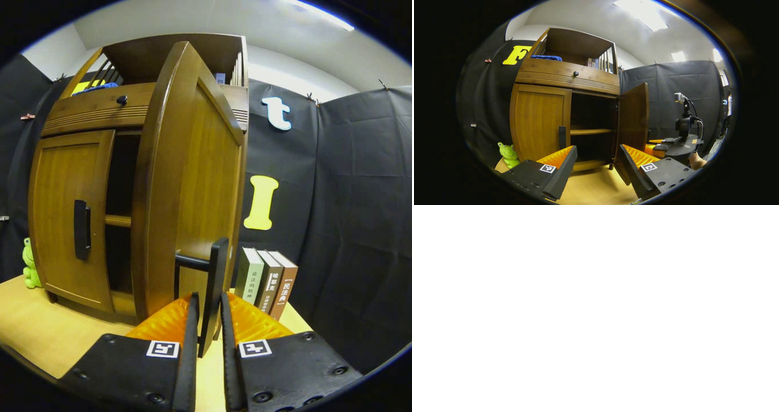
Prompt: Range to the small round dark knob at x=575, y=73? (Unit: m)
Response: 0.412 m

Prompt: Does the shoe cabinet at x=565, y=94 lie farther from the camera than the spot at x=651, y=53?
Response: no

Prompt: Of the spot at x=584, y=137 and the spot at x=623, y=58, which has the smaller depth?
Response: the spot at x=584, y=137

Prompt: The spot at x=550, y=50: less than 1.7 m from camera?
Response: yes

